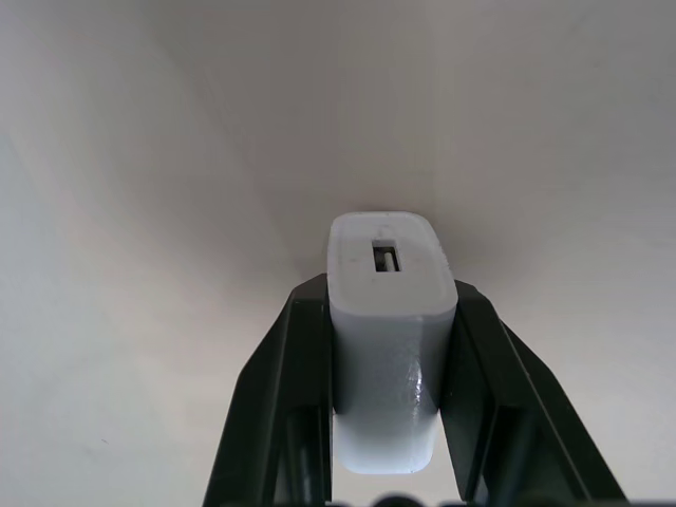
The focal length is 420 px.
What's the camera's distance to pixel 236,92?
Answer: about 87mm
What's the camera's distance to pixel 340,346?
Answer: about 72mm
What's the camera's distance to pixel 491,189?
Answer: about 93mm
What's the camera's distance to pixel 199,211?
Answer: about 102mm
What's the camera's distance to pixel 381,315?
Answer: about 69mm
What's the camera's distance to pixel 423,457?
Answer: about 87mm
